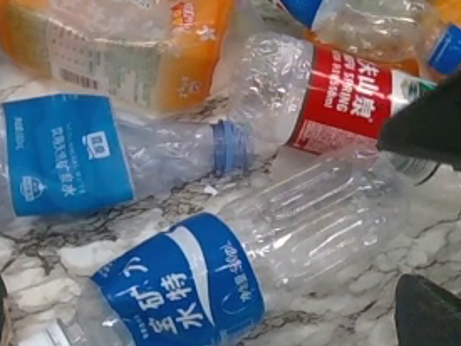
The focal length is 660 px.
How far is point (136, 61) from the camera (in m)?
0.40
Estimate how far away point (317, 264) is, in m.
0.39
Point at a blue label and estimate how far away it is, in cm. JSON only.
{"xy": [183, 289], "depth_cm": 30.7}
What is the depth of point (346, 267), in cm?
39.3
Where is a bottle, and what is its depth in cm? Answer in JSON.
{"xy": [52, 155], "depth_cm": 35.7}
